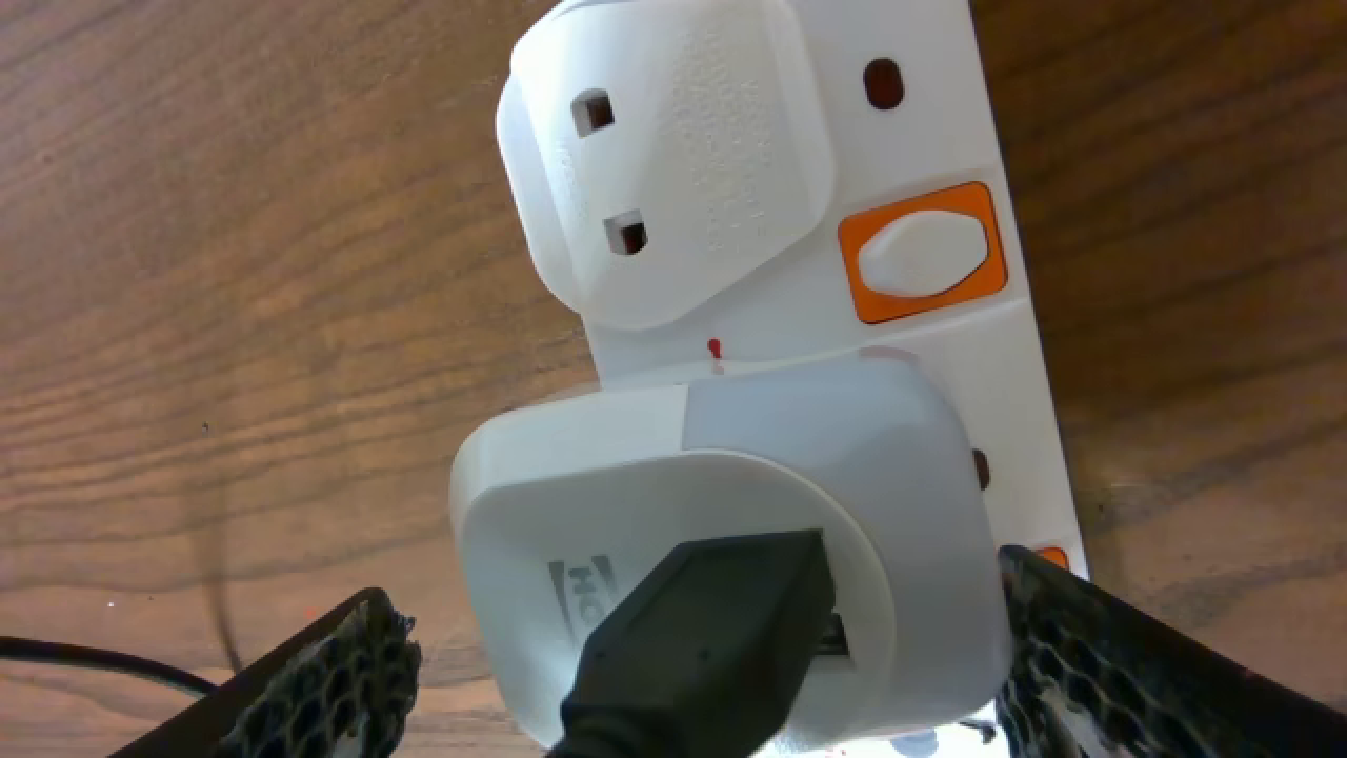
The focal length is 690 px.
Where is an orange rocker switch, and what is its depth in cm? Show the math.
Location: (922, 255)
Opposite edges: (846, 272), (999, 234)
Apparent size = √((999 - 846)² + (272 - 234)²) = 158 px
Actual size ≈ 2.2 cm
Depth = focal length × actual size / apparent size = 690 × 2.2 / 158 = 9.6 cm
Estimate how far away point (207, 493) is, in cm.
18.7
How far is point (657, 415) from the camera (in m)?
0.08
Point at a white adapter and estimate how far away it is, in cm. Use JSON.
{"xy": [750, 150], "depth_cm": 9.3}
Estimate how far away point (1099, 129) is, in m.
0.10
